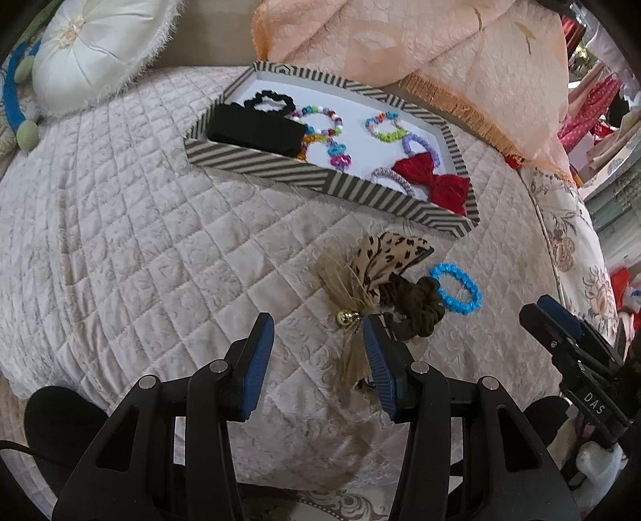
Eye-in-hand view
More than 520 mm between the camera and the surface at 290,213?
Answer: No.
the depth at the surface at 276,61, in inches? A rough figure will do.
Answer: Around 13 in.
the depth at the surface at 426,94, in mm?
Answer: It's about 366 mm away.
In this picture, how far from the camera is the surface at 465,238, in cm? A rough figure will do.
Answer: The surface at 465,238 sits about 27 cm away.
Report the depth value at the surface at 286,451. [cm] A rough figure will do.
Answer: Roughly 14 cm.
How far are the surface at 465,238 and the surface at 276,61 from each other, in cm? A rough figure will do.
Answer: Just about 44 cm.
